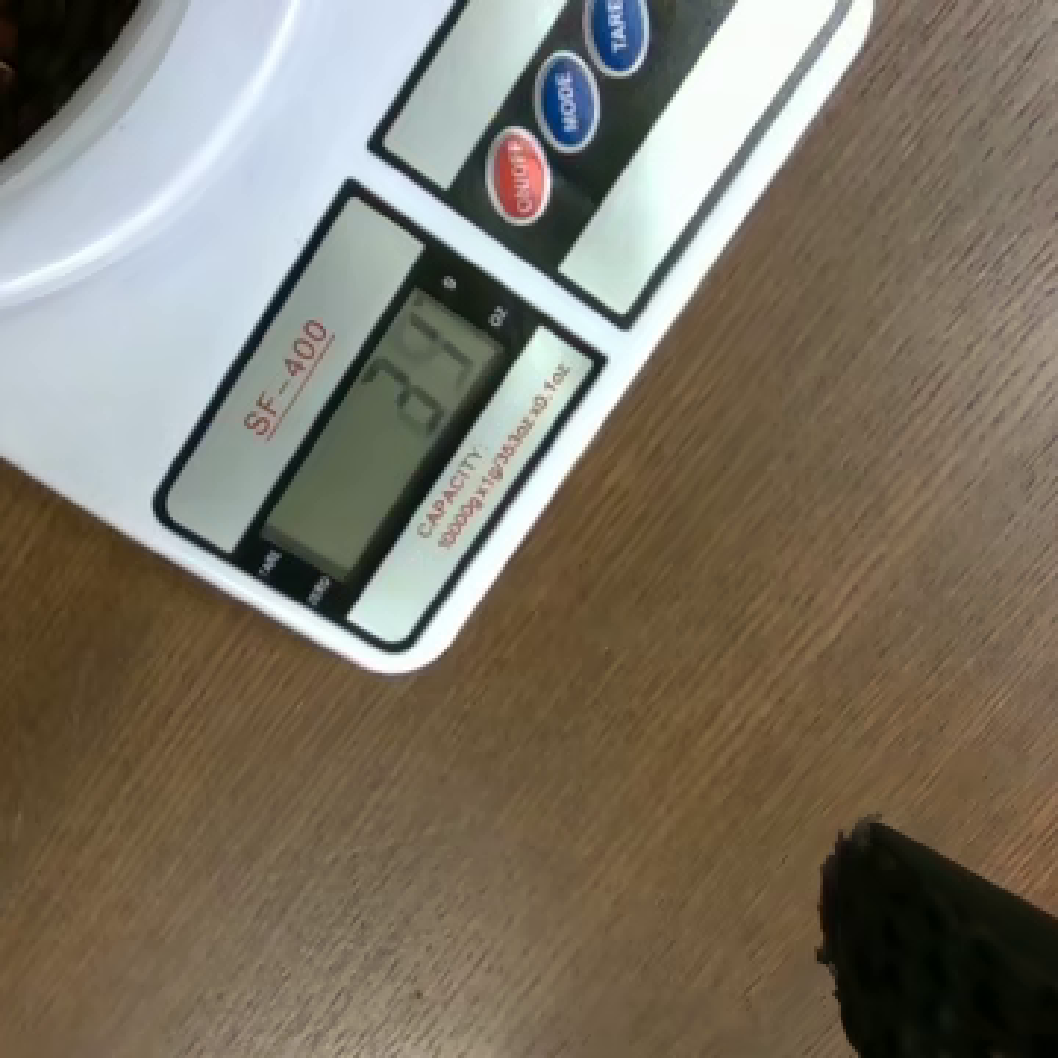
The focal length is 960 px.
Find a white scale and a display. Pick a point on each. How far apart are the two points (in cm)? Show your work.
White scale: pixel (292, 318), depth ≈ 16.5 cm
Display: pixel (430, 365), depth ≈ 17.0 cm
Offset across the image ≈ 2.5 cm
Depth offset = 17.0 - 16.5 = 0.5 cm
Distance = sqrt(offset across the image^2 + depth offset^2) = sqrt(2.5^2 + 0.5^2) = 2.5 cm
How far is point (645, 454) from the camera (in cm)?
19.2
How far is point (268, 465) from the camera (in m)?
0.172
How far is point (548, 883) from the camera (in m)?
0.211
